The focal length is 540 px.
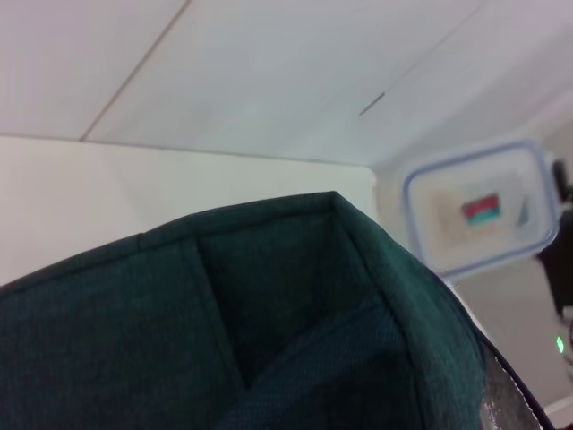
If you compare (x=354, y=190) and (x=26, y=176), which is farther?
(x=354, y=190)

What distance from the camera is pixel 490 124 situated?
1032 mm

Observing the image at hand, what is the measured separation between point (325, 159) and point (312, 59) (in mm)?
274

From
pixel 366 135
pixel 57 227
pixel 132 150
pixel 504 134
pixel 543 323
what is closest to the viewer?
pixel 57 227

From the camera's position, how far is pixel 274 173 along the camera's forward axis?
26.78 inches

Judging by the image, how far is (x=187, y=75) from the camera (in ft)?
1.521

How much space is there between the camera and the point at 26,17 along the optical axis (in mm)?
335

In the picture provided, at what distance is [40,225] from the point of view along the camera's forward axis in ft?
1.259

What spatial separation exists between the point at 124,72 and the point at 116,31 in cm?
4.4

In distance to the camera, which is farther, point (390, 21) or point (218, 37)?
point (390, 21)

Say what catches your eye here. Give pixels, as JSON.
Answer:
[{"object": "lunch box", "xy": [479, 219]}]

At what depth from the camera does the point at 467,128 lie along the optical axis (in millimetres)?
983

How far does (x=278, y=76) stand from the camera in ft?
1.751

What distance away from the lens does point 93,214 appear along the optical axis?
425 millimetres

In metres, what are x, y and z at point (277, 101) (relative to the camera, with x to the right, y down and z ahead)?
(-0.004, -0.122, 0.575)

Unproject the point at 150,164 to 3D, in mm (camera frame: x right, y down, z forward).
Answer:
(-122, -50, 515)

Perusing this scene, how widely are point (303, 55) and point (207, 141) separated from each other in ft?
0.443

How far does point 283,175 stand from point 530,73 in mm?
477
